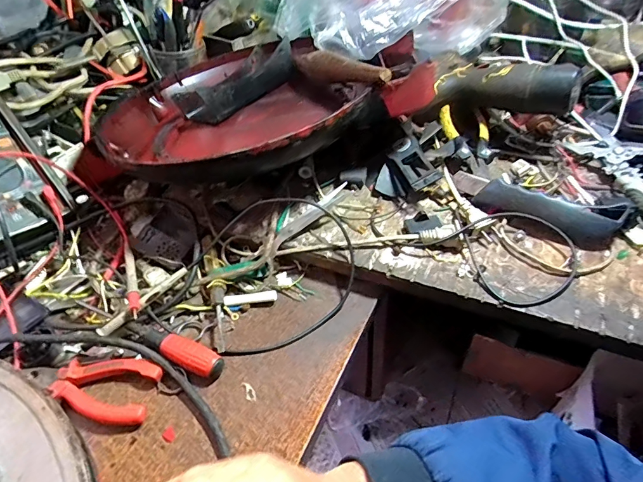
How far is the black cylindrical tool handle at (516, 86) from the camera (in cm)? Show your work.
Opposite edges: (437, 81), (579, 91)
True size across the line of sight ≈ 16.2 cm
Size in pixels = √((579 − 437)² + (91 − 81)²) = 142 px
Focal length ≈ 410 px
Distance from the camera = focal length × true size / size in pixels = 410 × 16.2 / 142 = 46.8 cm
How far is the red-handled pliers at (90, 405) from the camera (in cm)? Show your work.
Opposite edges: (28, 373), (162, 373)
True size across the line of sight ≈ 11.5 cm
Size in pixels = 162 − 28 = 134 px
Distance from the camera = focal length × true size / size in pixels = 410 × 11.5 / 134 = 35.2 cm
